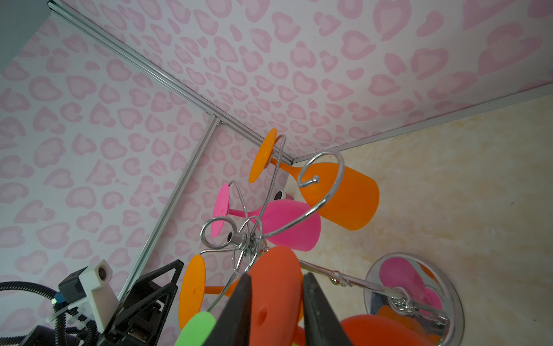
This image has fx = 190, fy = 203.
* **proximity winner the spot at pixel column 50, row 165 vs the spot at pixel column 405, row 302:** the spot at pixel column 405, row 302
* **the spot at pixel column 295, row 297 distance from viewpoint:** 9.5 centimetres
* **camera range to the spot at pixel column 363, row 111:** 52.5 centimetres
